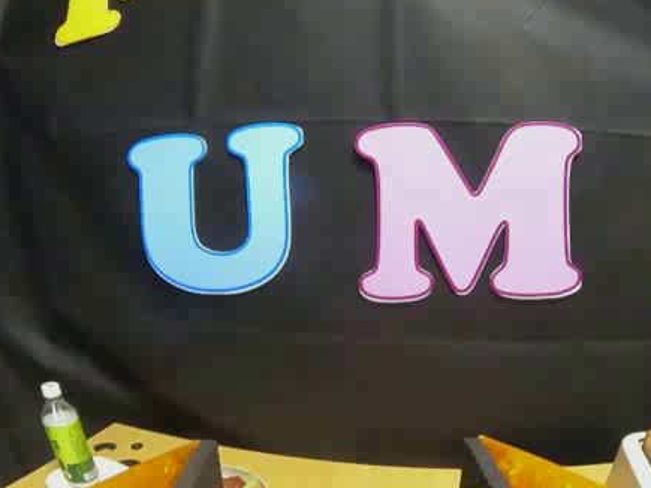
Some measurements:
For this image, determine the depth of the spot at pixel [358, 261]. 0.802 m.
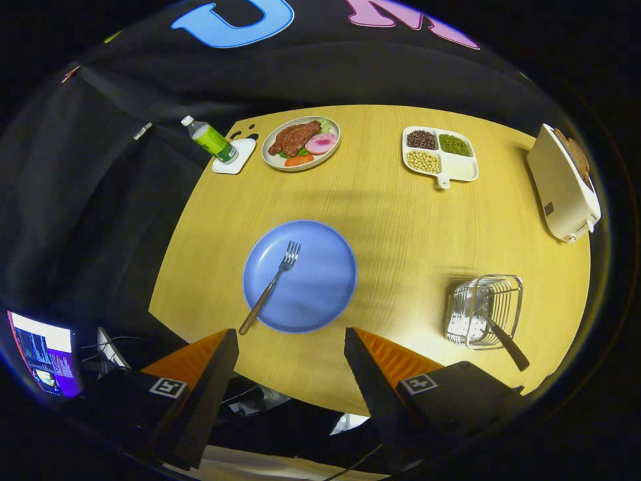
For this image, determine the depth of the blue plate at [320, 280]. 0.347 m.
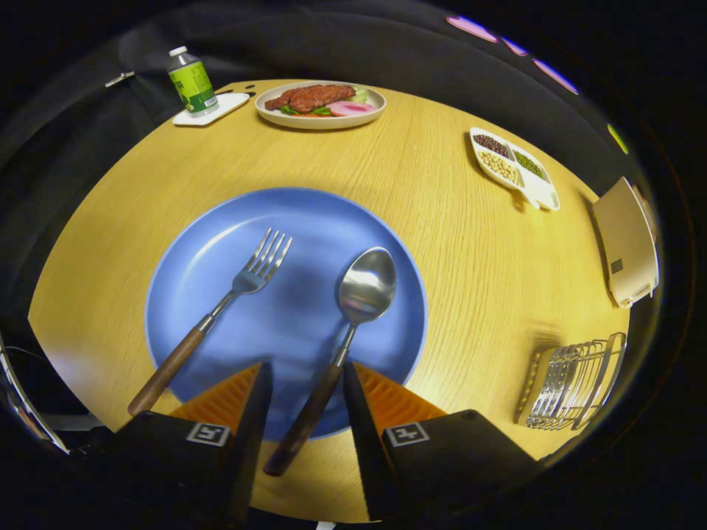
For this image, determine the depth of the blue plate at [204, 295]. 0.157 m.
